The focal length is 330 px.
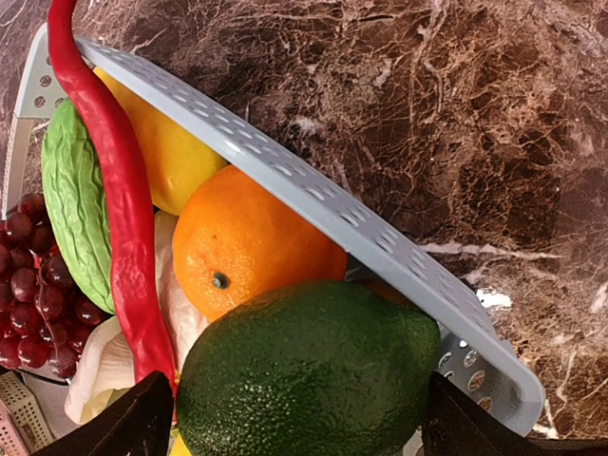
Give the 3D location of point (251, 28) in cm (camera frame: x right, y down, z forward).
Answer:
(-2.6, -11.6, 16.4)

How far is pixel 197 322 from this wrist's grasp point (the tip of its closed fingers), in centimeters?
7.6

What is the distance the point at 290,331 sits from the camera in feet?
0.241

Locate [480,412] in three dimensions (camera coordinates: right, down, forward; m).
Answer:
(0.047, 0.047, 0.064)

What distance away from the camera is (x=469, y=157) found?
135mm

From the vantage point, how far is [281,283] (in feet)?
0.361

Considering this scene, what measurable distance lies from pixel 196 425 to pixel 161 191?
108 mm

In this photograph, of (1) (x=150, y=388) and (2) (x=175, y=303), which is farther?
(2) (x=175, y=303)

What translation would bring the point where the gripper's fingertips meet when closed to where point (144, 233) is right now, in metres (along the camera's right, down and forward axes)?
(-0.065, -0.050, 0.037)

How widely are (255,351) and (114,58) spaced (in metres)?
0.129

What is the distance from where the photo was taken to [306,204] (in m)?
0.082

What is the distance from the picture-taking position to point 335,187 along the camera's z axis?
147 mm

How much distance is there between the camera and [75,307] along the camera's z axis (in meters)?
0.161

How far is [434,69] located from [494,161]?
52 millimetres

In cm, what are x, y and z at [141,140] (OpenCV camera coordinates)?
(-7.2, -4.2, 13.7)

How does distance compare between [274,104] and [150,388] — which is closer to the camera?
[150,388]

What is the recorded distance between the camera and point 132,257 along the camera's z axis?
0.130 m

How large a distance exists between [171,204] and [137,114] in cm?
4.8

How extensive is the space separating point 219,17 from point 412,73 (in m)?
0.123

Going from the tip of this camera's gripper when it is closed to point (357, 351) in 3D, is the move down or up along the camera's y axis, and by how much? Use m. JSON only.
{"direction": "up", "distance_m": 0.024}

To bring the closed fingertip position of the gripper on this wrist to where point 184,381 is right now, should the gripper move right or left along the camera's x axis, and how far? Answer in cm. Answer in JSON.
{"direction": "left", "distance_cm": 3.2}

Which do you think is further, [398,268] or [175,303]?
[175,303]

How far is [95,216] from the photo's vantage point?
0.132m

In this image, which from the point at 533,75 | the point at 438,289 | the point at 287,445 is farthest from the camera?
the point at 533,75

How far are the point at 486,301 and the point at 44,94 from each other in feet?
0.940

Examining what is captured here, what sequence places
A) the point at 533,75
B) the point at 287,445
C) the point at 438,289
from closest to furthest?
the point at 287,445
the point at 438,289
the point at 533,75

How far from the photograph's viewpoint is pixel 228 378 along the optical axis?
0.072m
